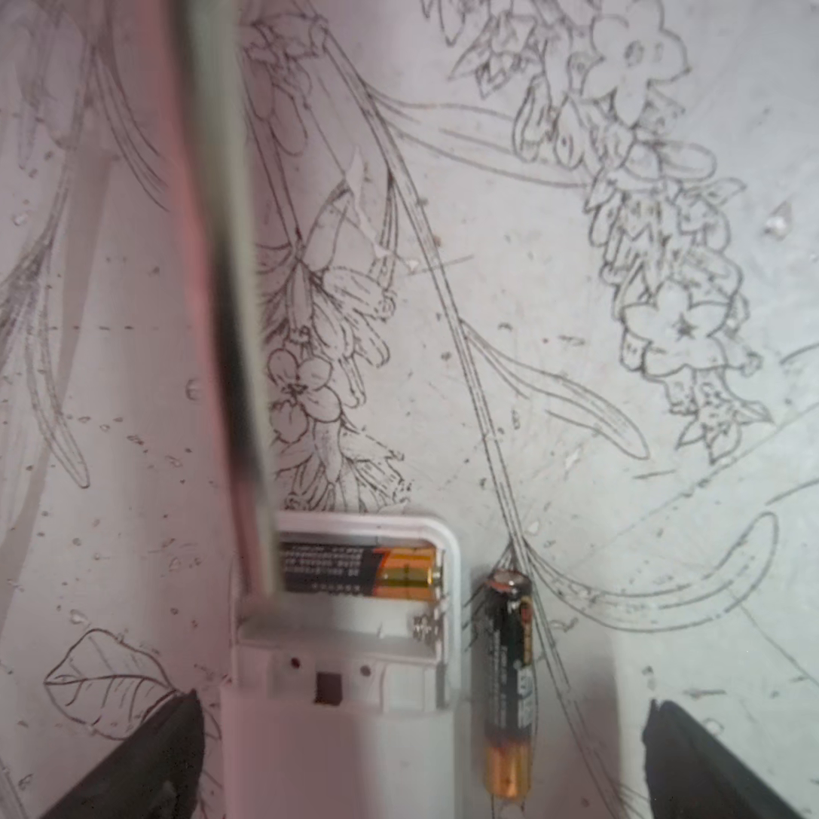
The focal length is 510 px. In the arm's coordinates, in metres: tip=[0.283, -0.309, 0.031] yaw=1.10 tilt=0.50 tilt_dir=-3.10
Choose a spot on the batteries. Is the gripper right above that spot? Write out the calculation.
Batteries: at (511, 680)
Spot straight below the gripper: (429, 703)
Gap right in the image ≈ 0.017 m
Gap up in the image ≈ 0.005 m
Image right, in the arm's axes = (cos(yaw), sin(yaw)) = (cos(1.10), sin(1.10)) = (0.454, 0.891)
Image up, in the arm's axes = (-sin(yaw), cos(yaw)) = (-0.891, 0.454)
Move = gap right × image right + gap up × image up = 0.017 × (0.454, 0.891) + 0.005 × (-0.891, 0.454) = (0.003, 0.017) m
New position = tip + move = (0.283, -0.309) + (0.003, 0.017) = (0.286, -0.292) m
Length of the move = √(0.003² + 0.017²) = 0.017 m
Lined up (within 0.02 m)? 0.017 < 0.02, so yes
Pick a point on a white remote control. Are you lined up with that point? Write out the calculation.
White remote control: at (343, 782)
Spot straight below the gripper: (429, 703)
Gap right in the image ≈ -0.018 m
Gap up in the image ≈ -0.017 m
Image right, in the arm's axes = (cos(yaw), sin(yaw)) = (cos(1.10), sin(1.10)) = (0.454, 0.891)
Image up, in the arm's axes = (-sin(yaw), cos(yaw)) = (-0.891, 0.454)
Move = gap right × image right + gap up × image up = -0.018 × (0.454, 0.891) + (-0.017) × (-0.891, 0.454) = (0.007, -0.024) m
New position = tip + move = (0.283, -0.309) + (0.007, -0.024) = (0.290, -0.333) m
Length of the move = √(0.007² + (-0.024)²) = 0.025 m
Lined up (within 0.02 m)? 0.025 ≥ 0.02, so no
